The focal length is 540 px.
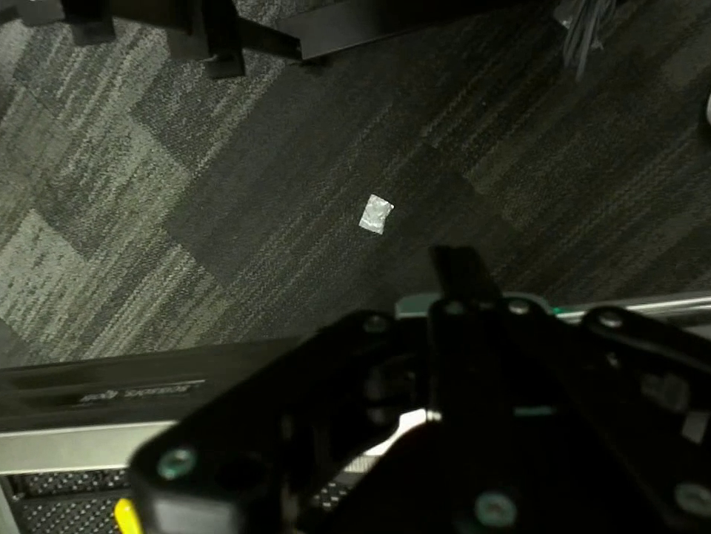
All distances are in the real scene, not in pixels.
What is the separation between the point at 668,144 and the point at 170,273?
1161mm

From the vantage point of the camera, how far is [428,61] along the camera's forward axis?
111.2 centimetres

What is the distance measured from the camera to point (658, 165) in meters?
1.019

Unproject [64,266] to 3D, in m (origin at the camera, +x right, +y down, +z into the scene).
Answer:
(-0.775, -0.001, 1.496)

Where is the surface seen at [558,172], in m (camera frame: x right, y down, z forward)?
(0.411, -0.191, 1.079)

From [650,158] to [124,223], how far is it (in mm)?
1223

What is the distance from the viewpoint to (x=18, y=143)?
1.458 metres

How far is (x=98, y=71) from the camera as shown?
1346 mm

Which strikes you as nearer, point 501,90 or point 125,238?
point 501,90

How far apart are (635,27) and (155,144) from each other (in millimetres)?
1070

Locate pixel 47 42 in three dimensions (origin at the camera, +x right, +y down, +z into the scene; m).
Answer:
(-0.750, -0.548, 1.372)

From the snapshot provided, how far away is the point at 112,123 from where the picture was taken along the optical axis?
1.363 metres

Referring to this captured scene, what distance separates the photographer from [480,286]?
5.32 inches

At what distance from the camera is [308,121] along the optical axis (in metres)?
1.216

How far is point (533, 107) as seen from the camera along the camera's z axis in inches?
42.03

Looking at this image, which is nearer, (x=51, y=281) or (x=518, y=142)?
(x=518, y=142)

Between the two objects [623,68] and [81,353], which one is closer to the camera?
[623,68]

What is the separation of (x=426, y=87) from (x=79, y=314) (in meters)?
1.096

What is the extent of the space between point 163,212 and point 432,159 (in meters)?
0.682

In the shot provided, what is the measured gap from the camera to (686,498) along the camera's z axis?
0.223 feet

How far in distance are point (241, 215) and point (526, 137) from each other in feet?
2.202
